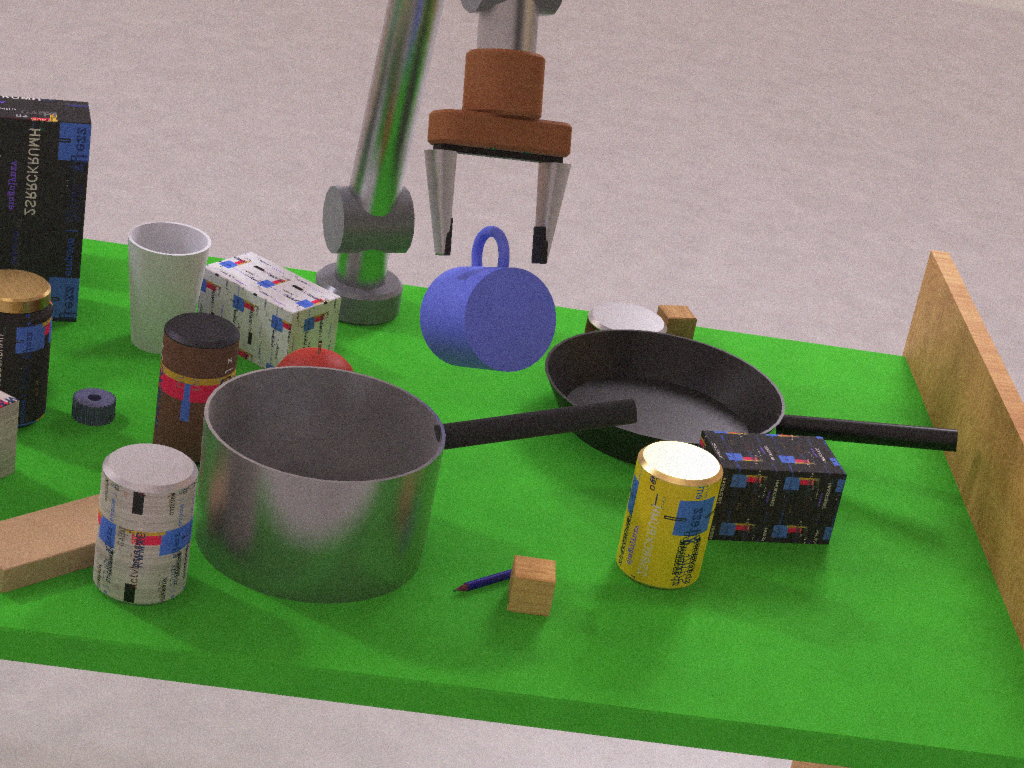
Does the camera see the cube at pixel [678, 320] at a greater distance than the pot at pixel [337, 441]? yes
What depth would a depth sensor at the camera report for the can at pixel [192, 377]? 1.84 meters
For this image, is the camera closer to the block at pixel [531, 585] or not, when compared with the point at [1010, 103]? yes
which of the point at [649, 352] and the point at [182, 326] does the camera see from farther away the point at [649, 352]
